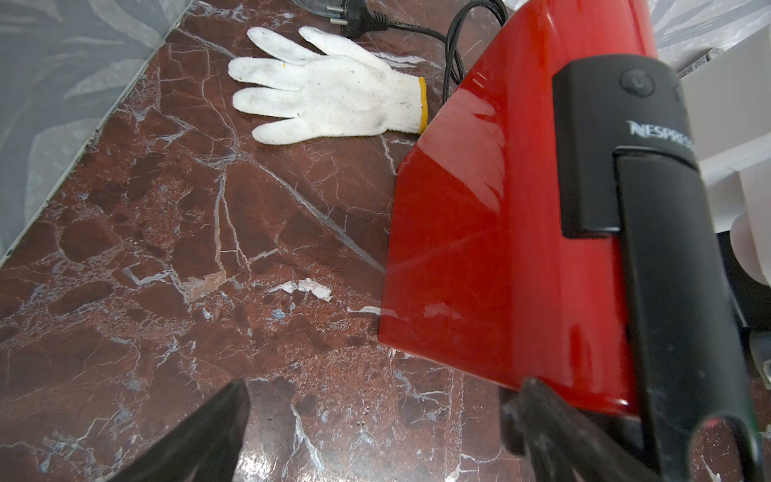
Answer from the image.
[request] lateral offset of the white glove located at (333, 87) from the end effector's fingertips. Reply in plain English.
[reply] The side-to-side move that centers the gripper on the white glove located at (333, 87) is 5.5 cm left.
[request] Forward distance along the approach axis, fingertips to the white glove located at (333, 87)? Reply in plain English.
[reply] Moving straight along its axis, the tool tip reaches the level of the white glove located at (333, 87) after 27.2 cm.
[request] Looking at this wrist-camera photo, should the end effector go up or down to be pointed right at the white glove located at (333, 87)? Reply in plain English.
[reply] To point straight at the white glove located at (333, 87), the robot's hand shifts in its camera picture up.
